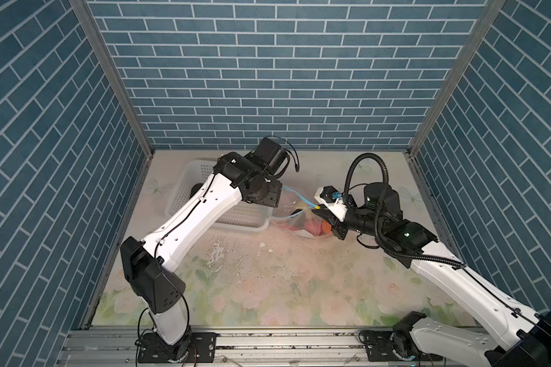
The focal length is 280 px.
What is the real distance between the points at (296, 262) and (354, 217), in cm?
33.9
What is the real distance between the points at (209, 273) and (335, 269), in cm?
40.8
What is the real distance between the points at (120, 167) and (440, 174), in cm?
124.0
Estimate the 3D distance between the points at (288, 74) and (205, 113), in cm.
36.7
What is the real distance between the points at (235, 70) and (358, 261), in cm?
77.4
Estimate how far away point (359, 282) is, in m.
0.874
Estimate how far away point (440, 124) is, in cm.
109.3
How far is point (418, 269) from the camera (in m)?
0.532
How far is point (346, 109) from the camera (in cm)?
110.9
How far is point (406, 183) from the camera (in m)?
1.133
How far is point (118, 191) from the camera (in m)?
1.035
